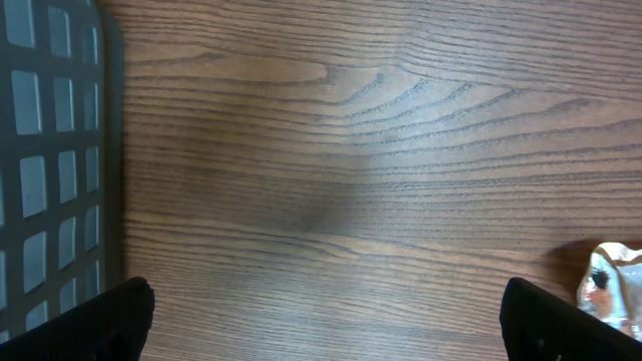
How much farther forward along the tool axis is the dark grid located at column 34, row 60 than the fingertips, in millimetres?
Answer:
76
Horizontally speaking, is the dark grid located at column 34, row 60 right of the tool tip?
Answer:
No.
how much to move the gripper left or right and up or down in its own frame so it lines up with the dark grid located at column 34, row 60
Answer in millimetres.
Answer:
left: 123, then up: 58
